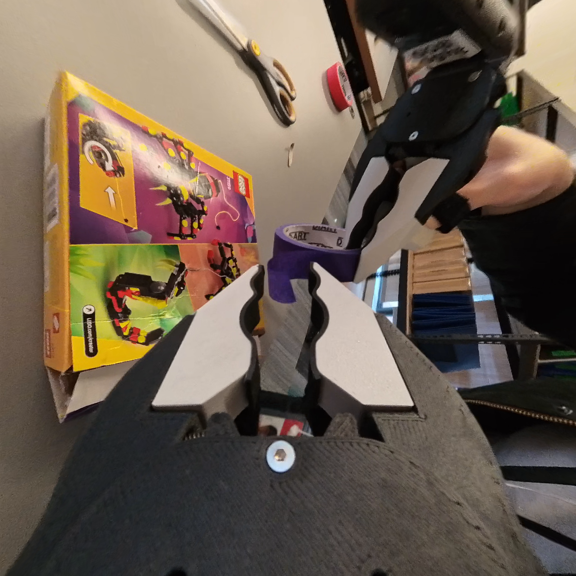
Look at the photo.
Seen from the camera, of the red tape roll at 338,85 and the grey table at 155,46 the further one is the red tape roll.
The camera's distance to the point at 398,142 comes out to 18.7 centimetres.
Comparing the point at 475,146 with the point at 389,276, the object at greater depth is the point at 389,276.
Seen from the camera, the point at 3,565 lies at a depth of 11.9 centimetres.
Measured from the camera, the point at 168,323 is 15.6 centimetres away.
The Euclidean distance from the point at 389,276 to the red tape roll at 338,85 measures 228.5 centimetres.
The range offset of the point at 549,41 beyond the point at 84,271 is 262.4 centimetres.
